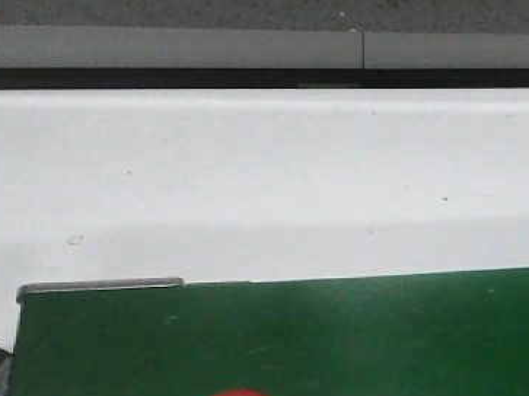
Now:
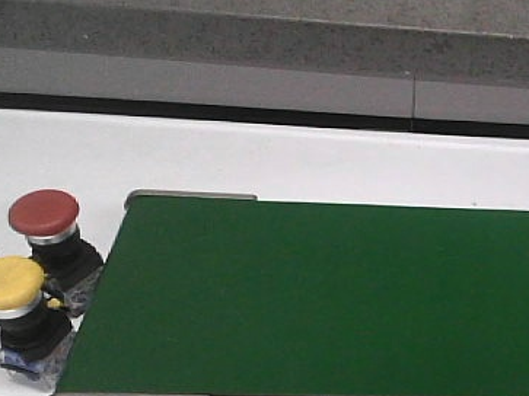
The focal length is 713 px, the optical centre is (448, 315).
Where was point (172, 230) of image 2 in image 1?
[80, 343]
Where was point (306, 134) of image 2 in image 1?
[231, 103]
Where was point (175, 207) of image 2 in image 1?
[79, 304]
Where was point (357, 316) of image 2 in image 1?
out of view
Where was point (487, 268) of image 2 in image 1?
[471, 361]
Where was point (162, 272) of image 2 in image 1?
out of view
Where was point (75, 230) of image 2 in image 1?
out of view
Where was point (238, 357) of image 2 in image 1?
out of view
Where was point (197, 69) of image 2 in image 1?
[75, 33]
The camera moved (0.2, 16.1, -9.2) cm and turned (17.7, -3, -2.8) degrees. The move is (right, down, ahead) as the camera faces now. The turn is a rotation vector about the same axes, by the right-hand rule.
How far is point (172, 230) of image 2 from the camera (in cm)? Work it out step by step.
Same point in image 1: (80, 343)
Lens distortion: small
Without the rotation = (80, 343) rotated by (-17.7, 3, 2.8) degrees = (100, 552)
Parallax in y = 552 - 230 = 322 px
Pixels from centre = 552 - 315 = 237 px
Depth = (focal length * move down - pixels from centre * move ahead) / parallax = (713 * 16.1 - 237 * (-9.2)) / 322 = (11479.3 - (-2180.4)) / 322 = 13659.7 / 322 = 42.4 cm
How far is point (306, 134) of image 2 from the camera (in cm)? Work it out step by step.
Same point in image 1: (231, 103)
Lens distortion: small
Without the rotation = (231, 103) rotated by (-17.7, 3, 2.8) degrees = (284, 322)
Parallax in y = 322 - 134 = 188 px
Pixels from centre = 322 - 315 = 7 px
Depth = (focal length * move down - pixels from centre * move ahead) / parallax = (713 * 16.1 - 7 * (-9.2)) / 188 = (11479.3 - (-64.4)) / 188 = 11543.7 / 188 = 61.4 cm
